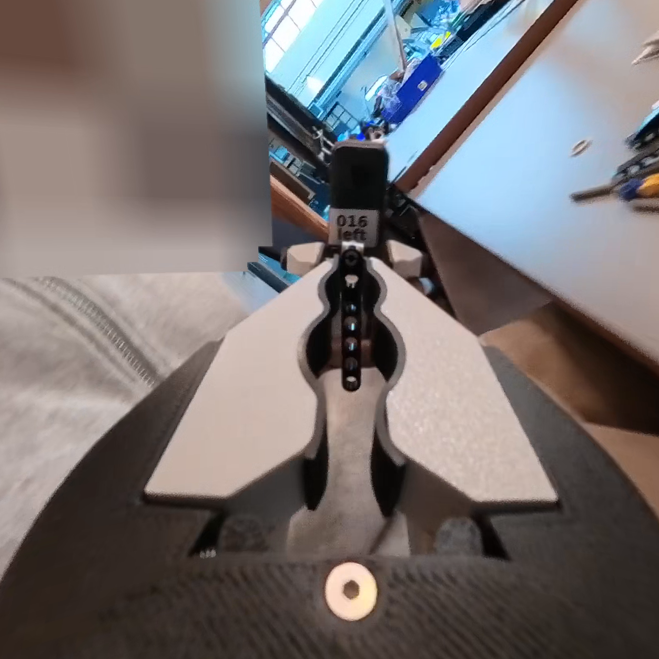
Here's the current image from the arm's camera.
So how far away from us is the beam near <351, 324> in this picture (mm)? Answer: 142 millimeters.
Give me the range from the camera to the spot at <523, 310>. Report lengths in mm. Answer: 767 millimeters.
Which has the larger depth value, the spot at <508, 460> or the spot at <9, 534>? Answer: The spot at <9, 534>.
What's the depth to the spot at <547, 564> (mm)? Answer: 57 millimeters.
